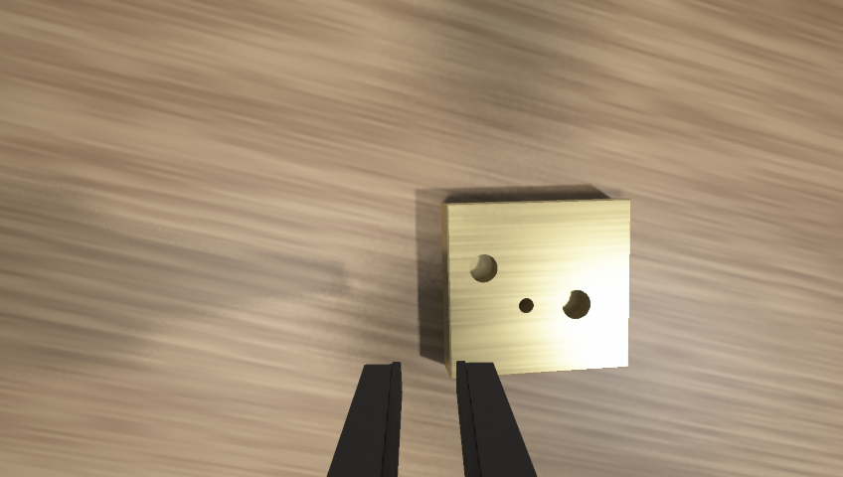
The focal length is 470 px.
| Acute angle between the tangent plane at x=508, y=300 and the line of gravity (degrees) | 90 |
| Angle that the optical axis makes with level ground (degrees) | 82 |
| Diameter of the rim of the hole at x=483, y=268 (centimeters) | 1 |
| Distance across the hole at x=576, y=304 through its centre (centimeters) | 1 |
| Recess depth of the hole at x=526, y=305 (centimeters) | 1 |
